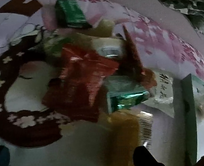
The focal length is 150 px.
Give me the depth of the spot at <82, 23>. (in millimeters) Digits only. 246
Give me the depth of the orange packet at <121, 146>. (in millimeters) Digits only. 145
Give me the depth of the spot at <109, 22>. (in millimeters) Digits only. 245
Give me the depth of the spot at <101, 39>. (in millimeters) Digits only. 185
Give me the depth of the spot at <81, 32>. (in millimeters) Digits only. 252
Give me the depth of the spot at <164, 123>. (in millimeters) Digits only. 216
